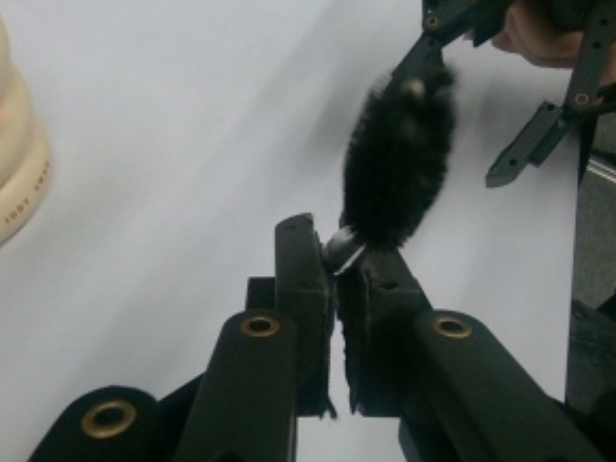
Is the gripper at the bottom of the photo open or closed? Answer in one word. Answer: Closed
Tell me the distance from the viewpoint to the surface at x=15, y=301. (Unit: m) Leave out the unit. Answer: 0.201
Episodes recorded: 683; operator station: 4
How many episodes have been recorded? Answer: 683 episodes
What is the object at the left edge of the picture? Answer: It is a cream-coloured, rounded object with ridges and small reddish lettering near its base.
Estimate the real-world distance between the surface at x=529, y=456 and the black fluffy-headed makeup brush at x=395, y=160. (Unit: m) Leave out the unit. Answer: 0.046
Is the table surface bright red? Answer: No, it's white.
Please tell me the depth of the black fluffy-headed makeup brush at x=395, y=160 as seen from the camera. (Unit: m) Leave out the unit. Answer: 0.078
